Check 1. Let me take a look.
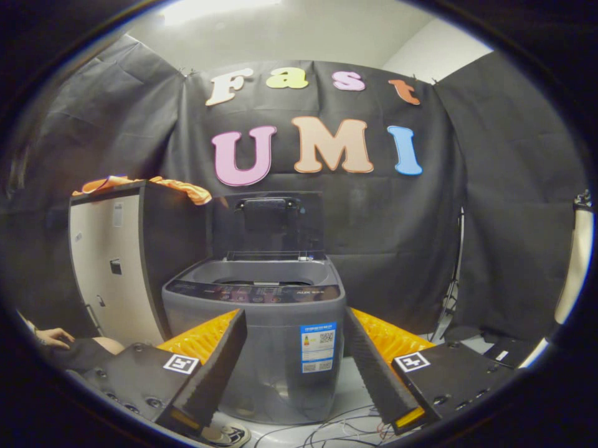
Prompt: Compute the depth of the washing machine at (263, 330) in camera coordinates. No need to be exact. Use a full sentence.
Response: Judging by eye, the washing machine at (263, 330) is 0.30 meters from the camera.

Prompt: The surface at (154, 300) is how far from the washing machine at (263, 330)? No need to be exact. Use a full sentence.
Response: From the washing machine at (263, 330) to the surface at (154, 300) it is 0.24 meters.

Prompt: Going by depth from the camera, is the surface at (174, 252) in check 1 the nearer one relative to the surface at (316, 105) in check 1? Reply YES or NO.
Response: YES

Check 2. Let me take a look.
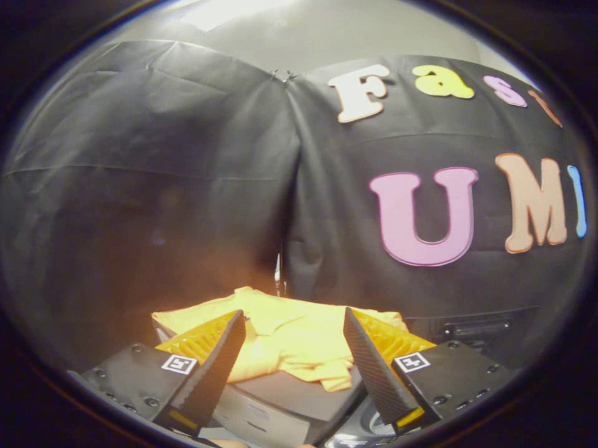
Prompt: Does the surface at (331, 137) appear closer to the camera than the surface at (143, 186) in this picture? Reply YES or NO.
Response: NO

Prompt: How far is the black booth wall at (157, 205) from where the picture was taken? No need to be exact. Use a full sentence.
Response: Measured from the camera, the black booth wall at (157, 205) is 0.38 meters away.

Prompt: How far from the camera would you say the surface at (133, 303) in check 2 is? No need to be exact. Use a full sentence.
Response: The surface at (133, 303) in check 2 sits 0.32 meters from the camera.

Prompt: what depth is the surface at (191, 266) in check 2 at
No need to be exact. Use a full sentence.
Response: The distance from the camera to the surface at (191, 266) in check 2 is 0.44 meters.

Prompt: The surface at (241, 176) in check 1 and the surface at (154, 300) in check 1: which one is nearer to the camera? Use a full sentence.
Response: Comparing how far the surface at (241, 176) in check 1 and the surface at (154, 300) in check 1 are from the camera, the nearer is the surface at (154, 300) in check 1.

